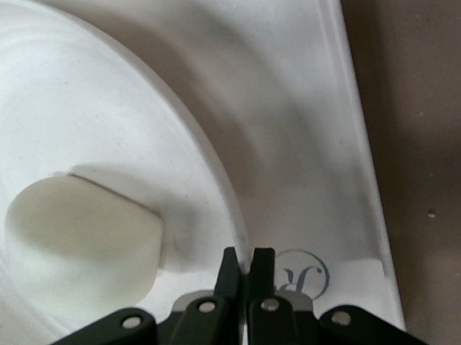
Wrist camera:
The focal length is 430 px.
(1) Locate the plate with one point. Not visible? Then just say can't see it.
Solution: (42, 100)
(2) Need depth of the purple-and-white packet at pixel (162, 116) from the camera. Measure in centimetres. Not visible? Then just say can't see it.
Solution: can't see it
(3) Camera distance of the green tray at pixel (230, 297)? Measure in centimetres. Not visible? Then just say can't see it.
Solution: can't see it
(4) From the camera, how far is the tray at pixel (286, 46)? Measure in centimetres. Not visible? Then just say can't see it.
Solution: ~14.9 centimetres.
